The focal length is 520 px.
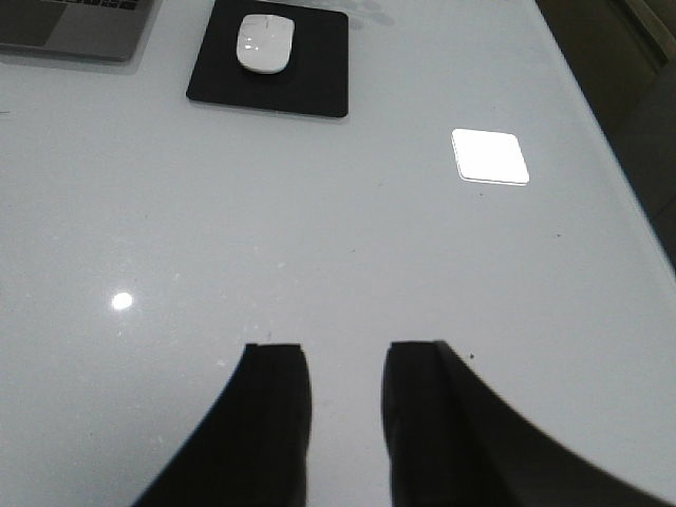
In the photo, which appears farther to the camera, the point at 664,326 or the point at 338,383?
the point at 664,326

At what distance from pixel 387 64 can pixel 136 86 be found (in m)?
0.276

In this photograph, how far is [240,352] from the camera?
1.195 feet

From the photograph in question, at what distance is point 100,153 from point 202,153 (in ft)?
0.282

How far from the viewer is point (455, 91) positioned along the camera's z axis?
590 mm

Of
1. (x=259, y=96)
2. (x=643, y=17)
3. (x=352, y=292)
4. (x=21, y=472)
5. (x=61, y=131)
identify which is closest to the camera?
(x=21, y=472)

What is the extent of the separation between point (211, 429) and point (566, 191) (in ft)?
1.643

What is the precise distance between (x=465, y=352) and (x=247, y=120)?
299mm

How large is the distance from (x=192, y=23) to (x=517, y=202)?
0.412 meters

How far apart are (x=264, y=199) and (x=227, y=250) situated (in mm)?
64

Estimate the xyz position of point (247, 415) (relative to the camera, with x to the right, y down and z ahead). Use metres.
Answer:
(-0.014, 0.028, 0.084)

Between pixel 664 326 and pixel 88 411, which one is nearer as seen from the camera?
pixel 88 411

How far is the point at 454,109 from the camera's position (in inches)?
22.46

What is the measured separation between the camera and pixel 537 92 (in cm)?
61.0

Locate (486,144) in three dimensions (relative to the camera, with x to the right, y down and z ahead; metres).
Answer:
(0.157, -0.101, 0.540)

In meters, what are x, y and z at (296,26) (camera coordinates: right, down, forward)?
(-0.046, -0.257, 0.626)

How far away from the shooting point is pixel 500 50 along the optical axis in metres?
0.659

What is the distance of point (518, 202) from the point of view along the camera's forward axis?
493mm

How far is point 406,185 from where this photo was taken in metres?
0.487

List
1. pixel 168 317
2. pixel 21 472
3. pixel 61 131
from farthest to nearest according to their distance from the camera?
pixel 61 131 > pixel 168 317 > pixel 21 472

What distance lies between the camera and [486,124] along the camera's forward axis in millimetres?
560

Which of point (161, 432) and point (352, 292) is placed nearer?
point (161, 432)

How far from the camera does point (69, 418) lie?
1.058 feet
